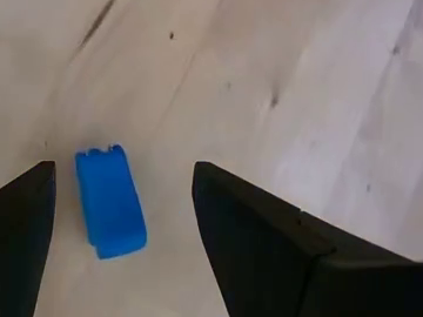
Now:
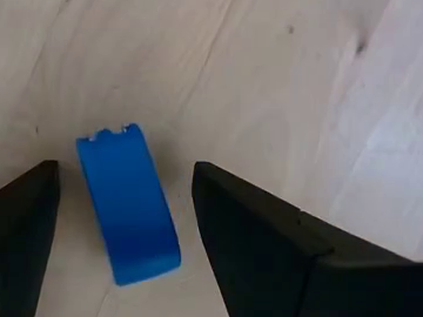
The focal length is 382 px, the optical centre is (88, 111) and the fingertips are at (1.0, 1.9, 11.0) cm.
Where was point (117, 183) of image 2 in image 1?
[100, 184]
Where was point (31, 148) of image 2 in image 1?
[41, 156]
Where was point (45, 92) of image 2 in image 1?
[54, 117]
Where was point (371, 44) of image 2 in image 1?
[281, 100]
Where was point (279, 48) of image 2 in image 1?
[220, 98]
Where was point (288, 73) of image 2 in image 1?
[222, 115]
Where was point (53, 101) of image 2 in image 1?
[59, 124]
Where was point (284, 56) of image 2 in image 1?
[221, 103]
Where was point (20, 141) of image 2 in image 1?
[34, 152]
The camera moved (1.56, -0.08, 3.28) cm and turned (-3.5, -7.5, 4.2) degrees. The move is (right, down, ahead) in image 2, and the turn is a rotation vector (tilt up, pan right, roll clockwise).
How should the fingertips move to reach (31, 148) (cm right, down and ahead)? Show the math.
Match in image 1: (41, 156)
Lens distortion: small
Without the rotation = (41, 156) rotated by (3.5, 7.5, -4.2) degrees = (94, 134)
Disparity in x = 94 - 31 = 63 px
Pixels from centre = 94 - 88 = 6 px
Depth = (focal length · move right - pixels from centre · move ahead) / disparity = (382 · 1.56 - 6 · 3.28) / 63 = (595.92 - 19.68) / 63 = 576.24 / 63 = 9.1 cm
Right of the camera = (x - centre x) · depth / focal length = (31 - 88) · 9.1 / 382 = -1.4 cm
Down from the camera = (y - centre y) · depth / focal length = (148 - 111) · 9.1 / 382 = 0.9 cm
Offset = (right, down, depth) - fingertips = (-1.4, 0.9, 9.1) - (1.0, 1.9, 11.0) = (-2.4, -1.0, -1.9) cm
Is that point where the fingertips would close? maybe
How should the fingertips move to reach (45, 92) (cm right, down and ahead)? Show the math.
Match in image 1: (54, 117)
Lens distortion: small
Without the rotation = (54, 117) rotated by (3.5, 7.5, -4.2) degrees = (104, 94)
Disparity in x = 104 - 45 = 59 px
Pixels from centre = 104 - 88 = 16 px
Depth = (focal length · move right - pixels from centre · move ahead) / disparity = (382 · 1.56 - 16 · 3.28) / 59 = (595.92 - 52.48) / 59 = 543.44 / 59 = 9.2 cm
Right of the camera = (x - centre x) · depth / focal length = (45 - 88) · 9.2 / 382 = -1.0 cm
Down from the camera = (y - centre y) · depth / focal length = (92 - 111) · 9.2 / 382 = -0.5 cm
Offset = (right, down, depth) - fingertips = (-1.0, -0.5, 9.2) - (1.0, 1.9, 11.0) = (-2.0, -2.4, -1.8) cm
Is that point where the fingertips would close? no
